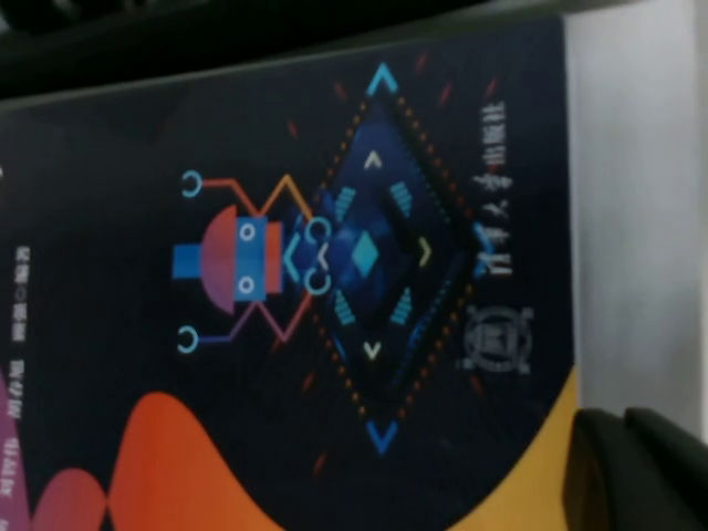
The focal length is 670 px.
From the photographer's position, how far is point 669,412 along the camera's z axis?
0.131m

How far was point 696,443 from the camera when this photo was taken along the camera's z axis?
0.101 meters

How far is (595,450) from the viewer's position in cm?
10.1

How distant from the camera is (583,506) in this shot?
10.8cm

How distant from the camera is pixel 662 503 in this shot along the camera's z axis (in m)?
0.084

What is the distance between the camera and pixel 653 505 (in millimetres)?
84
